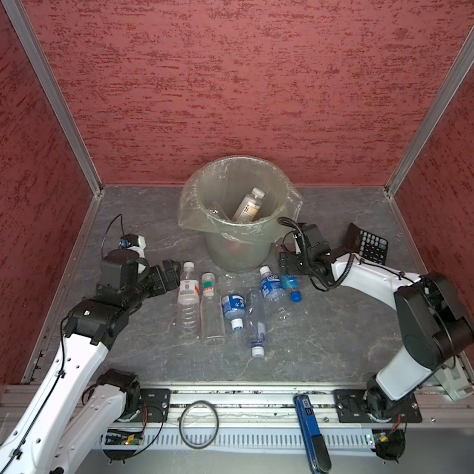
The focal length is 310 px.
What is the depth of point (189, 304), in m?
0.875
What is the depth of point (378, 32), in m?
0.822
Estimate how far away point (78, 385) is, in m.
0.464
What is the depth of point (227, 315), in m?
0.865
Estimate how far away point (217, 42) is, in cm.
83.8
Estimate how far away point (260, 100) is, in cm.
97.2
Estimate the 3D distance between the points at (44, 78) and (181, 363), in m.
0.903
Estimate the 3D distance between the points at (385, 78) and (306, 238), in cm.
56.8
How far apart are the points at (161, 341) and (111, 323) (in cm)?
38.9
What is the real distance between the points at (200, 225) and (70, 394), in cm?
46.2
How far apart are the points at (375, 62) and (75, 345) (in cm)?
100.2
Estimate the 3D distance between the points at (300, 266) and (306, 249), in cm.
9.8
